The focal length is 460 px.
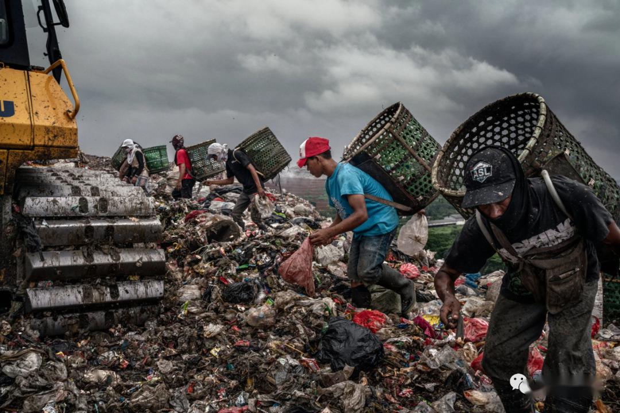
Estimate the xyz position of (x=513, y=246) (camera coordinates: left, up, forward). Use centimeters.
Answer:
(-108, -21, 242)

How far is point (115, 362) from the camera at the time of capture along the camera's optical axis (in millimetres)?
3494

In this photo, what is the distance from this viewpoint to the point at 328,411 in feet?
9.18

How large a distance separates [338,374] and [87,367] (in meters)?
1.88

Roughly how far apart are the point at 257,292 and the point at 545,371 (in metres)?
2.95

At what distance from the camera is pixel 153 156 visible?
13477mm

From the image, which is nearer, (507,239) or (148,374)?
(507,239)

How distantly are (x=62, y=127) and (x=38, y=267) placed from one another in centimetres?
108

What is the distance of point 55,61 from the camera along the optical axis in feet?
13.6

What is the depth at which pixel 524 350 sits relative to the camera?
104 inches

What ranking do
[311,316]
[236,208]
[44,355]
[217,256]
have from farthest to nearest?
[236,208] > [217,256] > [311,316] > [44,355]

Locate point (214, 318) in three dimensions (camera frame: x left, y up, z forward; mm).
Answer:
(897, -1054, 4297)

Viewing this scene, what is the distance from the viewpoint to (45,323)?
141 inches

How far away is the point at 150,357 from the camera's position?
3.59 metres

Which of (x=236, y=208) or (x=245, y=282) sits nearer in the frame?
(x=245, y=282)

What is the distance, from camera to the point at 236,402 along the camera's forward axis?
3.05 metres

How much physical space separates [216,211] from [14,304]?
5.37 metres

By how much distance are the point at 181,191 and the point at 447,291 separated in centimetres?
838

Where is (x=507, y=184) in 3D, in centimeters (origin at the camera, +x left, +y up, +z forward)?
(-96, 10, 221)

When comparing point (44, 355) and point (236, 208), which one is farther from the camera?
point (236, 208)

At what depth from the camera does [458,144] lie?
370 centimetres

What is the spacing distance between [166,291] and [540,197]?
374 cm

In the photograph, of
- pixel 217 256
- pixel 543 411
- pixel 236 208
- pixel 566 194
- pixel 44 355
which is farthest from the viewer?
pixel 236 208
